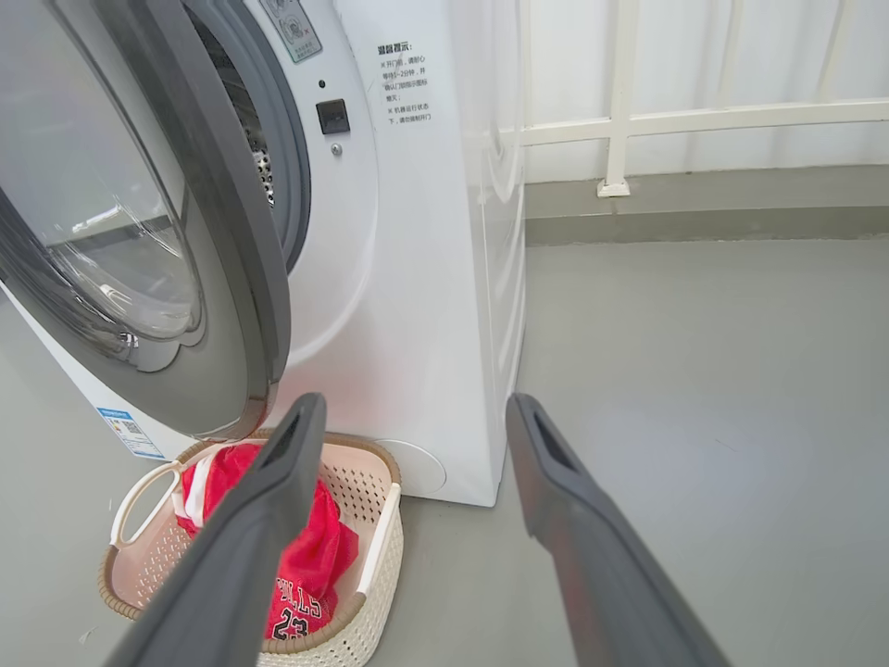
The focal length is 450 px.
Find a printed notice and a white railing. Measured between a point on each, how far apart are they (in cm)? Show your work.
Printed notice: pixel (404, 63), depth ≈ 29.3 cm
White railing: pixel (671, 123), depth ≈ 110.6 cm
Gap in the image plane ≈ 79.6 cm
Depth gap = 110.6 - 29.3 = 81.3 cm
Straight-line distance = √(gap in the image plane² + depth gap²) = √(79.6² + 81.3²) = 113.8 cm
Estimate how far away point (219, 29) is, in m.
0.327
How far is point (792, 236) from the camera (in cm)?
100.4
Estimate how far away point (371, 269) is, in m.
0.400
